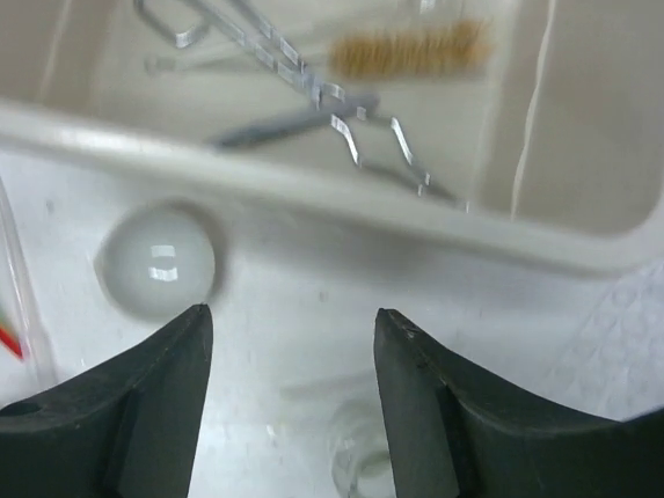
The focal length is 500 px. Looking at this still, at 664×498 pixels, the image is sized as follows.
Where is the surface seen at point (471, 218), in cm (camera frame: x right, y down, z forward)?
(4.3, -1.0, 16.0)

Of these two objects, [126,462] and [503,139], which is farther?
[503,139]

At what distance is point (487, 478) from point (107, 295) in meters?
0.273

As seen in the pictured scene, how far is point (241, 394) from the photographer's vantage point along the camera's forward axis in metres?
0.290

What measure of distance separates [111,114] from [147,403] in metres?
0.263

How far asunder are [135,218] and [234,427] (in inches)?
5.38

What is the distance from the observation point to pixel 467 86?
1.023 feet

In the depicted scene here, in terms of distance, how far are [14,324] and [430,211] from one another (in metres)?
0.258

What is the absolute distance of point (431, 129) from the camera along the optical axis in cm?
30.9

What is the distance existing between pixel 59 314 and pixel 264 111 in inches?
6.77

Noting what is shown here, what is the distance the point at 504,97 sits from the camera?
0.307m

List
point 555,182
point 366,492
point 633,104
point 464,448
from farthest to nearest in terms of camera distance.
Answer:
point 366,492 → point 555,182 → point 633,104 → point 464,448

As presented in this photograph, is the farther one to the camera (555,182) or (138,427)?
(555,182)

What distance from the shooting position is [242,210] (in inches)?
11.78

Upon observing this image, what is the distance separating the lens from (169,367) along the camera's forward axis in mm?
96

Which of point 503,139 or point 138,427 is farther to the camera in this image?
point 503,139

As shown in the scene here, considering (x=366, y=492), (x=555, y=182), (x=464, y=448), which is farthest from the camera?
(x=366, y=492)

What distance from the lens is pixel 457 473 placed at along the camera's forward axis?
0.073 m

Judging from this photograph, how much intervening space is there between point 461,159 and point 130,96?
0.205m

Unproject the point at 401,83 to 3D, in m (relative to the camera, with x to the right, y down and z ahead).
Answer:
(0.041, -0.100, 0.308)

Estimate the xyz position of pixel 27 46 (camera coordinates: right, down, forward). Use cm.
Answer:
(-15.1, -10.0, 23.9)

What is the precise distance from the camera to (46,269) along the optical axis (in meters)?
0.289

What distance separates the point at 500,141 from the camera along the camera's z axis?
304 mm
